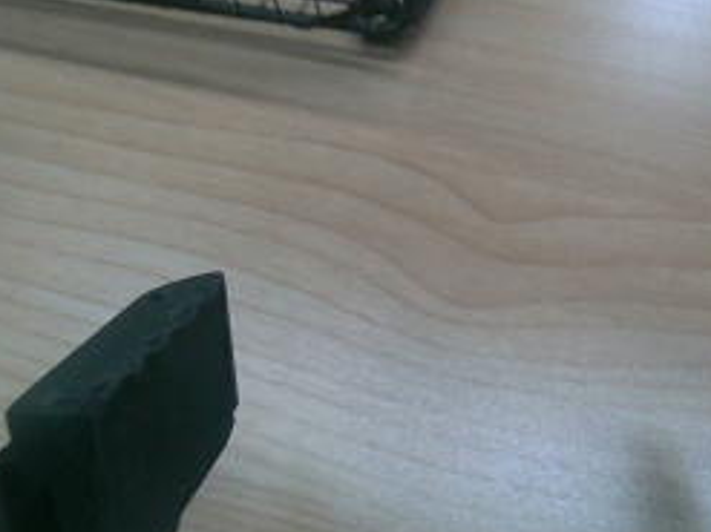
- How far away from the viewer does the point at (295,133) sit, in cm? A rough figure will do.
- 17 centimeters
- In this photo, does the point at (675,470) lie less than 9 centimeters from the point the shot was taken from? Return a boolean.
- false
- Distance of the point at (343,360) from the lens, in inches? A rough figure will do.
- 5 inches
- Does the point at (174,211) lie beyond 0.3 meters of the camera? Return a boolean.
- false
